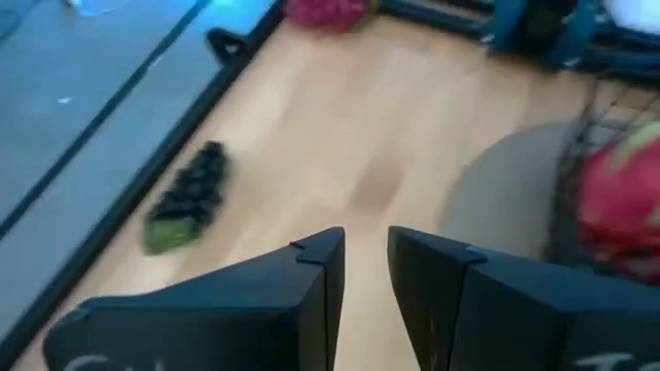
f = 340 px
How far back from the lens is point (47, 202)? Around 1389 millimetres.
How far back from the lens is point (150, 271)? Around 392 millimetres.
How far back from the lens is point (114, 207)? Around 416 millimetres.
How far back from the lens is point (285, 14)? Around 554 millimetres.
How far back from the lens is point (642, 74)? Around 415 millimetres.
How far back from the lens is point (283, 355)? Around 39 millimetres.
